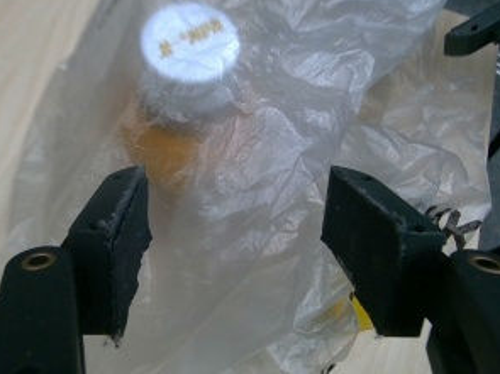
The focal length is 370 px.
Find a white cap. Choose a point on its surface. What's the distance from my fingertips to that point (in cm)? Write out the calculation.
Where the fingertips would meet: pixel (236, 195), depth ≈ 11.4 cm
White cap: pixel (188, 36), depth ≈ 10.7 cm
Forward = object depth - fingertip depth = 10.7 - 11.4 = -0.7 cm
Right of the fingertips ≈ -1.4 cm
Down from the fingertips ≈ -4.7 cm
Distance = √(forward² + right² + down²) = √((-0.7)² + (-1.4)² + (-4.7)²) = 5.0 cm
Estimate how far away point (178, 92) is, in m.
0.107
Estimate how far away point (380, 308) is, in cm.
7.6
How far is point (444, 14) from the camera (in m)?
0.339
